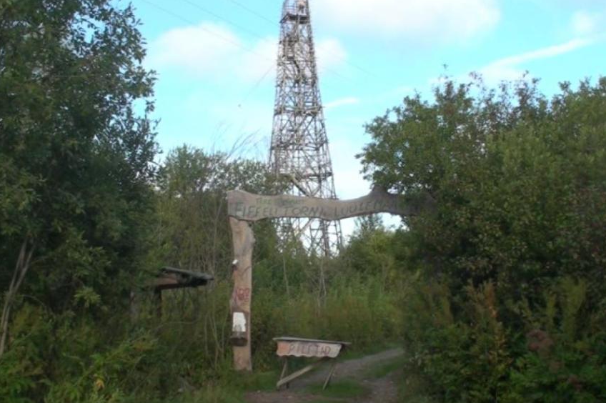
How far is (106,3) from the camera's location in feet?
33.7

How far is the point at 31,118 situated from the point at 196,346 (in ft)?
22.9

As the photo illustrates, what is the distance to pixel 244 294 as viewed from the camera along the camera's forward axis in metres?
14.4

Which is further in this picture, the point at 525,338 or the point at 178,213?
the point at 178,213

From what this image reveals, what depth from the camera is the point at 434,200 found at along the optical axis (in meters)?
12.7

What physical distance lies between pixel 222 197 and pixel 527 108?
258 inches

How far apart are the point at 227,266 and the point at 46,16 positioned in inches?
324

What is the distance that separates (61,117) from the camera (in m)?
9.52

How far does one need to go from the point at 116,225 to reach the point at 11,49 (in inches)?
94.9

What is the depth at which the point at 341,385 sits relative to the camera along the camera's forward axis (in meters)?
14.4

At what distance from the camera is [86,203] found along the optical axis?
9804 mm

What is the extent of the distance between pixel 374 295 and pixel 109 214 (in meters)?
12.8

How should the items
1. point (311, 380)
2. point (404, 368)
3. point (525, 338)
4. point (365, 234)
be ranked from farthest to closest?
point (365, 234) > point (311, 380) > point (404, 368) > point (525, 338)

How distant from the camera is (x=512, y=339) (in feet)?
34.3

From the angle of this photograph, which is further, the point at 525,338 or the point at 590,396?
the point at 525,338

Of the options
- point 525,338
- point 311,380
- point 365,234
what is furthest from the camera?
point 365,234

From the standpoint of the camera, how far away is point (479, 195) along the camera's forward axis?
11399 mm

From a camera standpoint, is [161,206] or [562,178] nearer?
[562,178]

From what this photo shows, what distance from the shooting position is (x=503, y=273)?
11.0 meters

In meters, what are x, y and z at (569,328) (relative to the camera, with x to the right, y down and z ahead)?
(3.18, 1.51, 9.38)

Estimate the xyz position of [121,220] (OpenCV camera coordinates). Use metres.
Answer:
(-2.38, 0.25, 10.26)

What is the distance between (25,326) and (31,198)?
2.22m

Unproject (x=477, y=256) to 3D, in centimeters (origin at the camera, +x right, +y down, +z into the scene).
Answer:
(254, 80, 1146)
